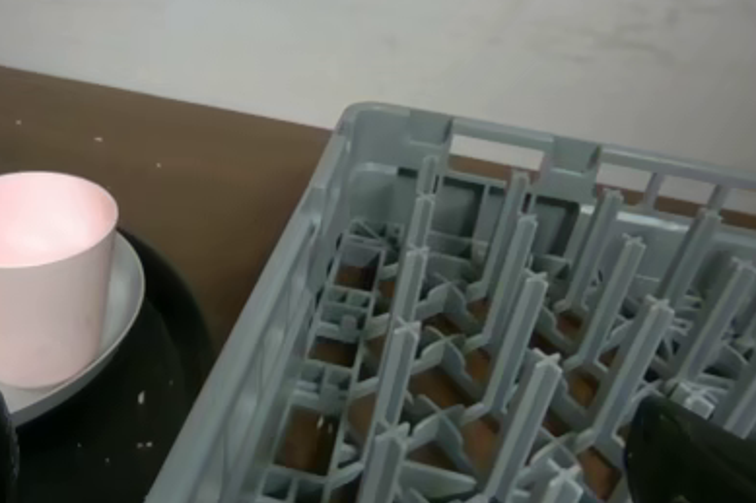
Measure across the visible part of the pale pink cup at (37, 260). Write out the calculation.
Actual size ≈ 10.1 cm
Endpoints: (9, 176), (75, 373)
Apparent size = sqrt((75 - 9)^2 + (373 - 176)^2) = 208 px
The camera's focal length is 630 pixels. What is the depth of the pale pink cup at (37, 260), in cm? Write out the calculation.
Depth = focal length * actual size / apparent size = 630 * 10.1 / 208 = 30.6 cm
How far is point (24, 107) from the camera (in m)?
0.609
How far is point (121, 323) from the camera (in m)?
0.332
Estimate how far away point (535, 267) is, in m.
0.440
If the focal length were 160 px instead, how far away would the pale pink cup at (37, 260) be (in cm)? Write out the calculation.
Depth = focal length * actual size / apparent size = 160 * 10.1 / 208 = 7.8 cm
